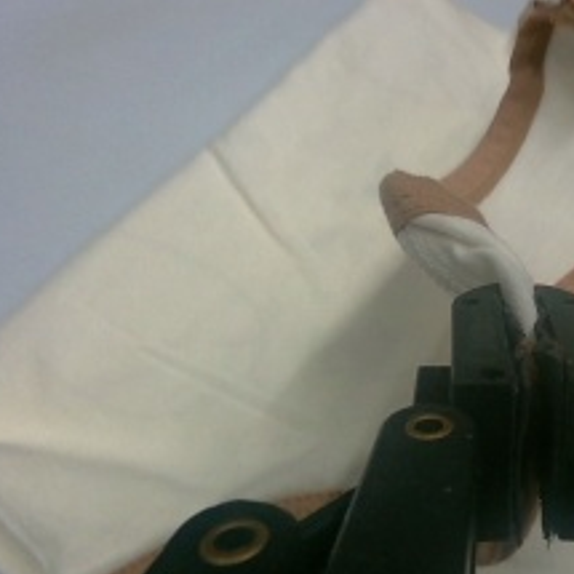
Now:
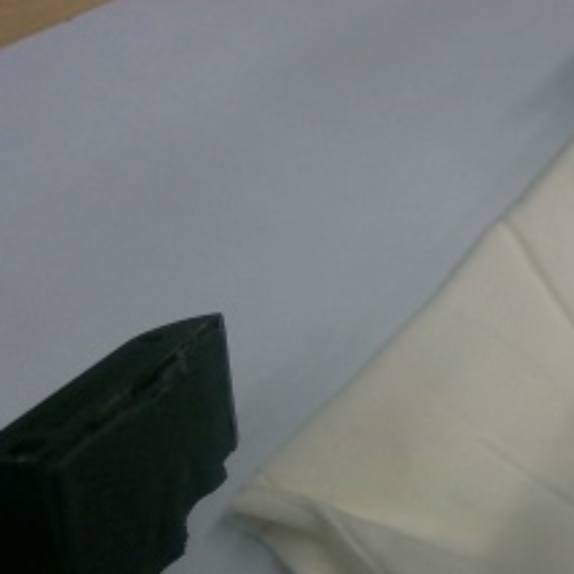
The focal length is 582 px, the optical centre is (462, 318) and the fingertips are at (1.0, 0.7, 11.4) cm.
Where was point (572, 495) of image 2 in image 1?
[236, 388]
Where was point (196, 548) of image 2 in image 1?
out of view
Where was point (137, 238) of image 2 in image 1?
out of view
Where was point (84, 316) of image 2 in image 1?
out of view
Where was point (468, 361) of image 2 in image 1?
[145, 280]
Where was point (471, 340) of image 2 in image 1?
[152, 260]
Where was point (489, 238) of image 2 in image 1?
[190, 165]
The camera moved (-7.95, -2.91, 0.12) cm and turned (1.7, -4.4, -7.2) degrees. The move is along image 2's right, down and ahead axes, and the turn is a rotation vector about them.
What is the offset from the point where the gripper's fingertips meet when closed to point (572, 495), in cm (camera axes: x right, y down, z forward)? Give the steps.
In image 1: (236, 388)
Lens distortion: small
Without the rotation = (236, 388) rotated by (-1.7, 4.4, 7.2) degrees = (277, 378)
Shift in x = 277 - 572 = -295 px
Pixels from centre = 277 - 462 = -185 px
Depth = (focal length × move right - pixels from centre × move ahead) / shift = (582 × (-7.95) - (-185) × 0.12) / (-295) = (-4626.9 - (-22.2)) / (-295) = -4604.7 / (-295) = 15.6 cm
Right of the camera = (x - centre x) × depth / focal length = (572 - 462) × 15.6 / 582 = 2.9 cm
Down from the camera = (y - centre y) × depth / focal length = (495 - 318) × 15.6 / 582 = 4.7 cm
From the fingertips = (right, down, depth) - fingertips = (2.9, 4.7, 15.6) - (1.0, 0.7, 11.4) = (1.9, 4.0, 4.2) cm
If I closed now, would that point be between the fingertips? no
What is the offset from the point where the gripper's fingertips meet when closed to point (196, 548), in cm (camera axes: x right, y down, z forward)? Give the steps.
In image 1: out of view, so can't triangulate
Depth ≈ 15.0 cm
Right of the camera = (x - centre x) × depth / focal length = (196 - 462) × 15.0 / 582 = -6.9 cm
Down from the camera = (y - centre y) × depth / focal length = (548 - 318) × 15.0 / 582 = 5.9 cm
From the fingertips = (right, down, depth) - fingertips = (-6.9, 5.9, 15.0) - (1.0, 0.7, 11.4) = (-7.9, 5.2, 3.6) cm
If I closed now, would that point be between the fingertips? no
